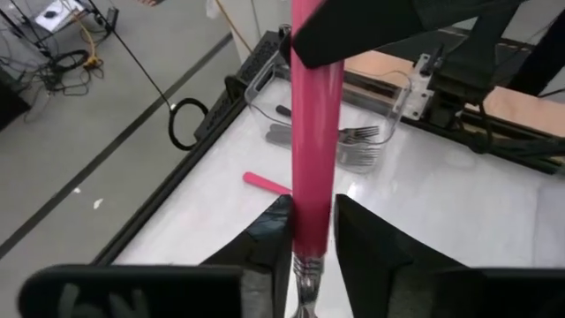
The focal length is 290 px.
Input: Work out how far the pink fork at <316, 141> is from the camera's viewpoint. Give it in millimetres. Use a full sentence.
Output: The pink fork at <316, 141> has a depth from the camera of 88 millimetres.
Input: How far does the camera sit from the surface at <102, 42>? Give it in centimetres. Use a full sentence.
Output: From the viewpoint of this photo, the surface at <102, 42> is 238 centimetres away.
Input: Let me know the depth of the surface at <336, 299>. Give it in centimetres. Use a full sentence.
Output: The range from the camera to the surface at <336, 299> is 40 centimetres.
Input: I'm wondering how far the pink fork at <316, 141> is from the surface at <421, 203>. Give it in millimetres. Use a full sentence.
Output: The vector from the surface at <421, 203> to the pink fork at <316, 141> has a length of 442 millimetres.
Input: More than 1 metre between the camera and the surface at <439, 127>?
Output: no
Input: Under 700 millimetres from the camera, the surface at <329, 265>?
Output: yes
